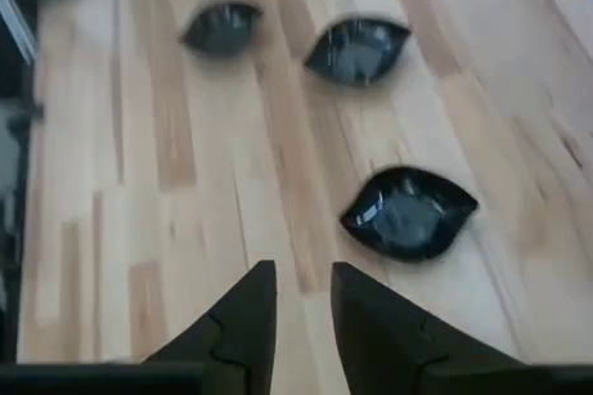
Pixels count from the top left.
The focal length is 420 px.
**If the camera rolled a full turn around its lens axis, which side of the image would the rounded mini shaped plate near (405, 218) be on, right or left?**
right

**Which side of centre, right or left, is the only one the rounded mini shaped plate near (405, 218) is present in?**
right

